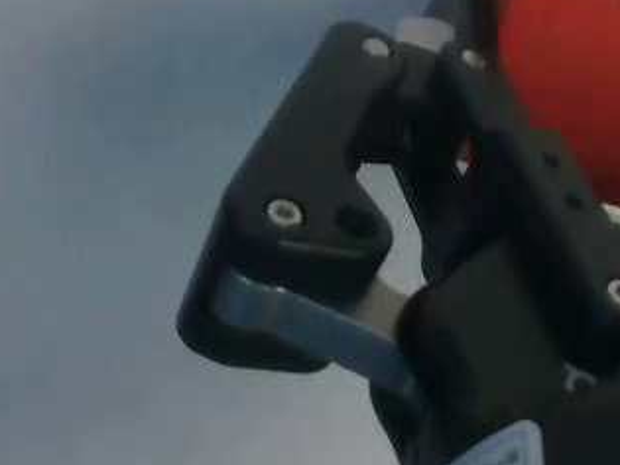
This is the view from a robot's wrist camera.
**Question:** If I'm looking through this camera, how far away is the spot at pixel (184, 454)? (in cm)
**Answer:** 38.1 cm.

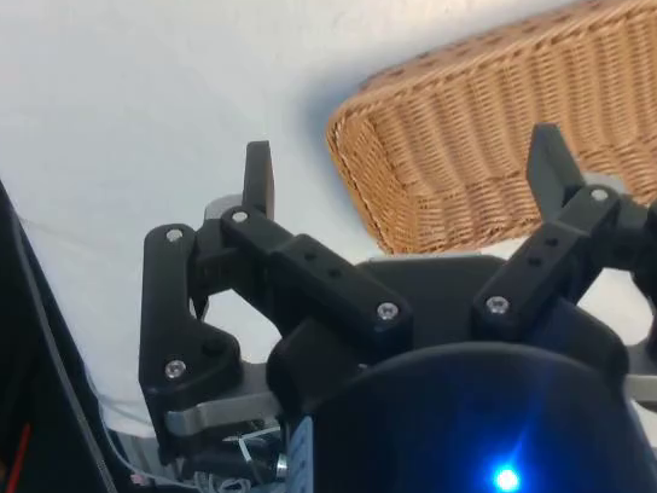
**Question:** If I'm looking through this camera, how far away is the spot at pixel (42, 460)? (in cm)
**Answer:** 116.7 cm.

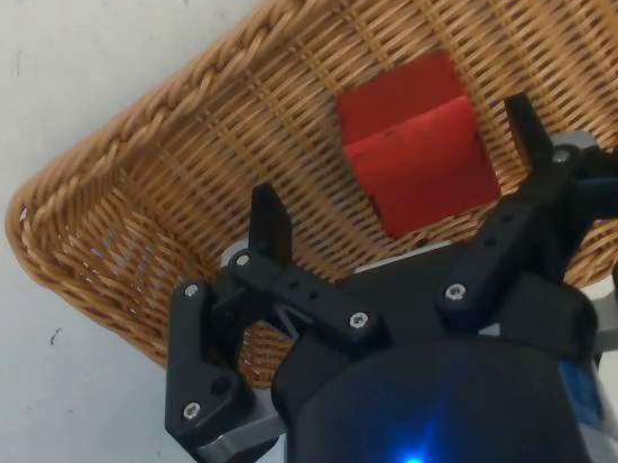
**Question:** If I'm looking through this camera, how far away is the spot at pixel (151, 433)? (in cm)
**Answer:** 46.4 cm.

